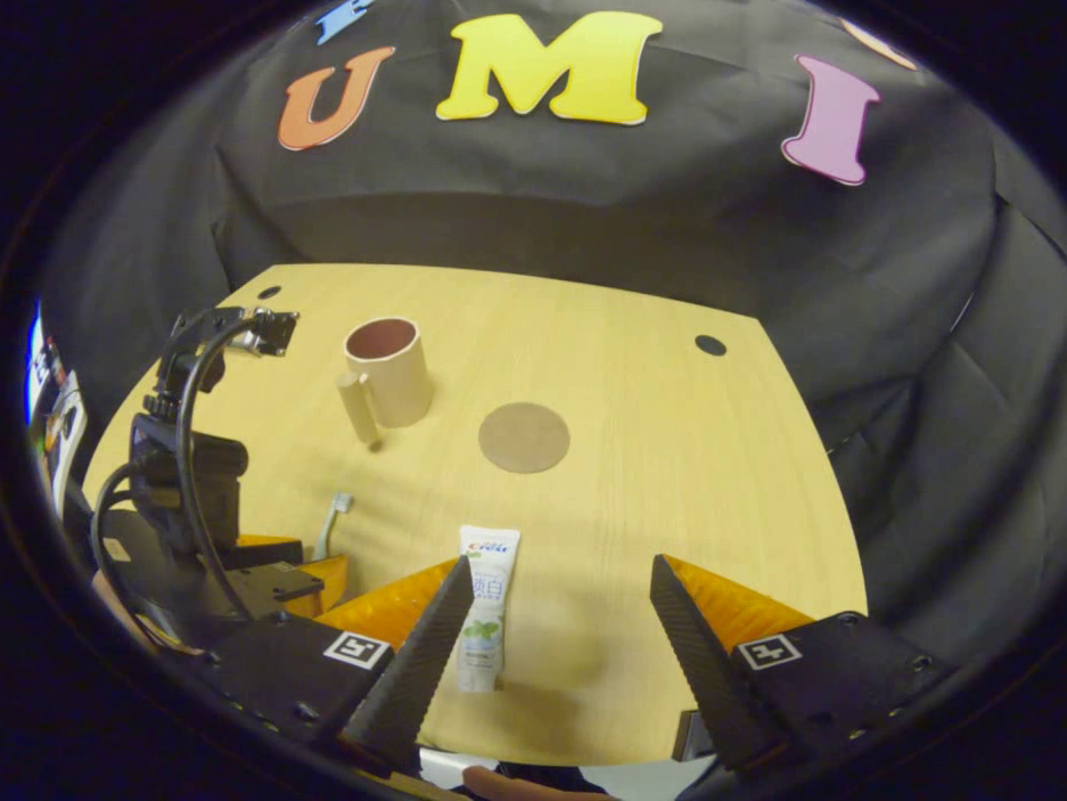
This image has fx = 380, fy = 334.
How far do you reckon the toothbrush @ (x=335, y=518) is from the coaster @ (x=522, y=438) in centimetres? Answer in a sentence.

It's about 20.7 centimetres.

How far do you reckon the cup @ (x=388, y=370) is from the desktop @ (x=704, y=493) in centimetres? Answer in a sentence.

It's about 32.5 centimetres.

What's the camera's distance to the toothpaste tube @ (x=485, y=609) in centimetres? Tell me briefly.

24.2 centimetres, roughly.

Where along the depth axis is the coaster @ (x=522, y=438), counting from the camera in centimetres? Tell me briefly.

Around 37.8 centimetres.

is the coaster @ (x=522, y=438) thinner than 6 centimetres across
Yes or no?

No

